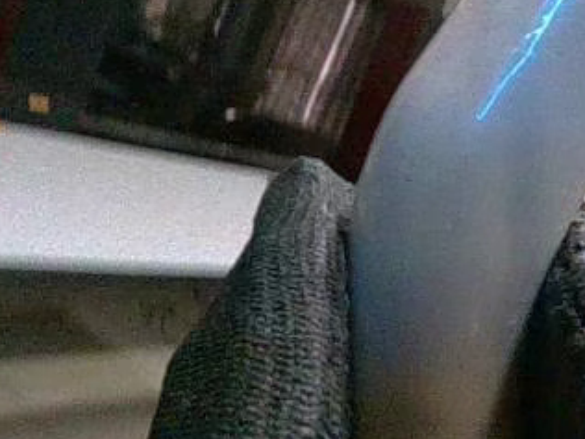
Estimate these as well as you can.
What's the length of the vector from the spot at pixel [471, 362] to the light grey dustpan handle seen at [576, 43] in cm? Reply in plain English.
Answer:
Somewhere around 3.0 centimetres.
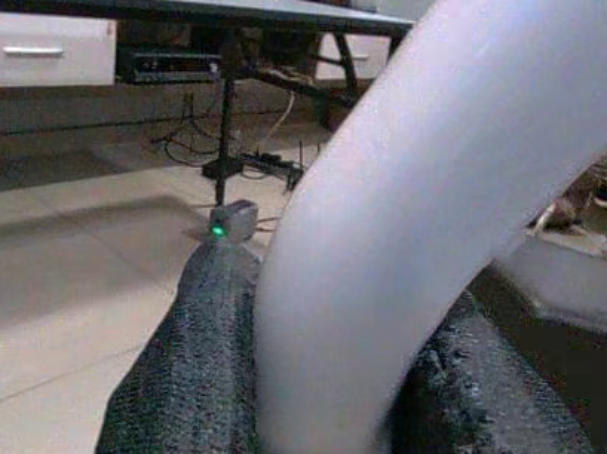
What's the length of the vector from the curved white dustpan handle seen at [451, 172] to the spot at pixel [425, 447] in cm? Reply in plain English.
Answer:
Somewhere around 2.9 centimetres.
